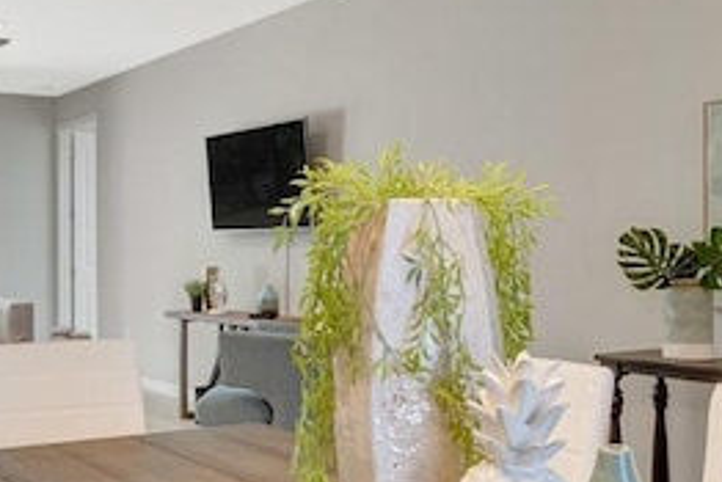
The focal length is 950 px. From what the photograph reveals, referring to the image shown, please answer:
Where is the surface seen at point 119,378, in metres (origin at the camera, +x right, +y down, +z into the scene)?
(-0.62, 0.36, 2.41)

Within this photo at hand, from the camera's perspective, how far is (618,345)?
4243mm

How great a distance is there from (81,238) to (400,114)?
14.8ft

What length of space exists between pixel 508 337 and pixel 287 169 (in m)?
4.68

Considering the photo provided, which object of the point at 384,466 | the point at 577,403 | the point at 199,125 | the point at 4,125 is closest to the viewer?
the point at 384,466

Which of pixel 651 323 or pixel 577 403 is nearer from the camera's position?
pixel 577 403

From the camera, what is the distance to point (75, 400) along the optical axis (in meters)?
2.32

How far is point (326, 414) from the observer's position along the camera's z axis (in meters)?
1.23

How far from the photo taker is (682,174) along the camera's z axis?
4047mm

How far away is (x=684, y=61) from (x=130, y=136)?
4928mm

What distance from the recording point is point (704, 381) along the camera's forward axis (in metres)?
3.54

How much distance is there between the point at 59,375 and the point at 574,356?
8.75 ft

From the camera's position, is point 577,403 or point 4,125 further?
point 4,125

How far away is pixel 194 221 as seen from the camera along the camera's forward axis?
696cm

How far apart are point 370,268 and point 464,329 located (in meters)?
0.13

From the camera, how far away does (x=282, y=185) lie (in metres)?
5.94

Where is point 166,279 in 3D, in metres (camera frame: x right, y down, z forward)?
(-1.51, 0.30, 7.27)

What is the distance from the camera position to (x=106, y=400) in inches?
93.3

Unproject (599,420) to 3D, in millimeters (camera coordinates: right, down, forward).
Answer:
(451, 351, 1993)

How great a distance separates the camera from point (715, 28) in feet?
12.9

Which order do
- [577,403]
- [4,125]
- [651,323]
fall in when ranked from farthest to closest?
[4,125], [651,323], [577,403]

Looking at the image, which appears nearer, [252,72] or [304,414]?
[304,414]

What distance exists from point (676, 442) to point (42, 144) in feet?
22.5
